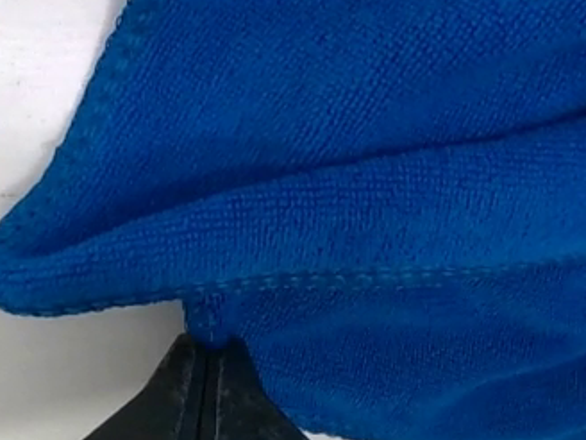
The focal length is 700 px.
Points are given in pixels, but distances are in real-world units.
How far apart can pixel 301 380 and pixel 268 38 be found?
74 mm

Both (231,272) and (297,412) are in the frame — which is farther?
(297,412)

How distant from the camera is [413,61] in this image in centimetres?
12.2

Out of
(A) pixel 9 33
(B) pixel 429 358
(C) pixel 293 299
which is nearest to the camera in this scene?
(A) pixel 9 33

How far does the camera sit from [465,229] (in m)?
0.13

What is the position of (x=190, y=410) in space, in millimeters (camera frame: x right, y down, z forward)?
(-15, 27, 98)

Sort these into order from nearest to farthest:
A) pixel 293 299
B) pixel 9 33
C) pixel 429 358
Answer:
pixel 9 33
pixel 293 299
pixel 429 358

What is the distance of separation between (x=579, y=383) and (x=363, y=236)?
0.296ft

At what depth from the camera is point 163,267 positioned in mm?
115

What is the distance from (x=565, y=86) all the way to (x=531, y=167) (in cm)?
1.8

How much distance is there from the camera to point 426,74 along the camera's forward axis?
123 millimetres

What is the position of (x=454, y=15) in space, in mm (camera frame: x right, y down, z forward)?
(26, -33, 120)

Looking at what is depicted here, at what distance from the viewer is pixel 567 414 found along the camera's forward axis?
179 mm

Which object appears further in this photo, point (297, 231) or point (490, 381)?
point (490, 381)

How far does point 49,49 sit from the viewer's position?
116 millimetres

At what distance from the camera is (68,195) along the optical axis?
4.72 inches

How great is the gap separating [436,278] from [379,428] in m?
0.05

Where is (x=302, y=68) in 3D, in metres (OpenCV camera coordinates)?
(0.001, -0.026, 0.122)

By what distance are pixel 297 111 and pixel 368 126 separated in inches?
0.50

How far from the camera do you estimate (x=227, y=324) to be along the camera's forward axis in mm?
138

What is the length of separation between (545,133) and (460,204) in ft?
0.07

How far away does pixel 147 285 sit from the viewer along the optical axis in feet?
0.38

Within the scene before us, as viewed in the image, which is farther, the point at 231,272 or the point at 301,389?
the point at 301,389
